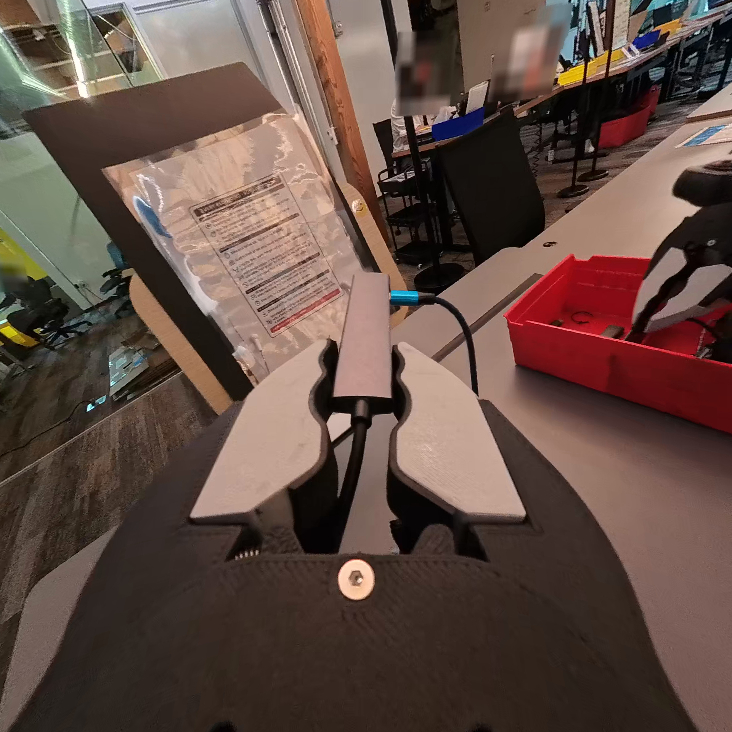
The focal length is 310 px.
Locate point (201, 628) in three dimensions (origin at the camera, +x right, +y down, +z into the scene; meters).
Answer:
(-0.024, 0.038, 0.045)

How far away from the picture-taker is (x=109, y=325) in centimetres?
462.0

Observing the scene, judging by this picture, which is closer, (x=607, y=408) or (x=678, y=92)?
(x=607, y=408)

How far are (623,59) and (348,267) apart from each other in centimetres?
480.8

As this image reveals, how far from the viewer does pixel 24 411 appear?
3043mm

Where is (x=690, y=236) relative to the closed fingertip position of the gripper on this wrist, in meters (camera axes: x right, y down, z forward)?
(0.355, -0.132, 0.191)

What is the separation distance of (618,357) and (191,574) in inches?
18.67

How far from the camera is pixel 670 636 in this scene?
25.0 cm

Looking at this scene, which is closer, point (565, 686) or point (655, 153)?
point (565, 686)

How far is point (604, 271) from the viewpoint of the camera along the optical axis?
51.5 centimetres

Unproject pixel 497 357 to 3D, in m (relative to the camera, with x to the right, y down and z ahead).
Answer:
(0.237, -0.015, 0.553)

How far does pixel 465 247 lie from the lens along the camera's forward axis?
2.615m

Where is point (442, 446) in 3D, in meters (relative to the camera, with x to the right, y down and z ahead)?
(0.020, 0.021, 0.078)

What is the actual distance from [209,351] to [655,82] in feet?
21.425

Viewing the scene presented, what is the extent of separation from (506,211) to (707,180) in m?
0.890

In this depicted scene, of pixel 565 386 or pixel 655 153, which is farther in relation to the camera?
pixel 655 153

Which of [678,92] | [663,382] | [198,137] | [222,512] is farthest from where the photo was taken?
[678,92]

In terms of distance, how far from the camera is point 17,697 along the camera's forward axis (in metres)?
0.361

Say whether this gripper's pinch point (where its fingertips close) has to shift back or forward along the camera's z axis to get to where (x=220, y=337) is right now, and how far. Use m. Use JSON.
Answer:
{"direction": "forward", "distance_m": 0.247}

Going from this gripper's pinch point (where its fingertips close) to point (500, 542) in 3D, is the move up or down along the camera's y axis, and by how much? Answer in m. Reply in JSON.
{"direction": "down", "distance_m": 0.043}

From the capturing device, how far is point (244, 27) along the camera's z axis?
9.863 ft

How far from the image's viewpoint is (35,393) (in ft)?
10.967

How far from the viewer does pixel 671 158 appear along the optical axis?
107.1cm

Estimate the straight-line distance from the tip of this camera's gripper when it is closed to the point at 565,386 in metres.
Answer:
0.441

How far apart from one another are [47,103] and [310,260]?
253.81 inches

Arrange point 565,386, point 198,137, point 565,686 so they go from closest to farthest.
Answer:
1. point 565,686
2. point 198,137
3. point 565,386

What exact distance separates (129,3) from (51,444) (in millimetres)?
3597
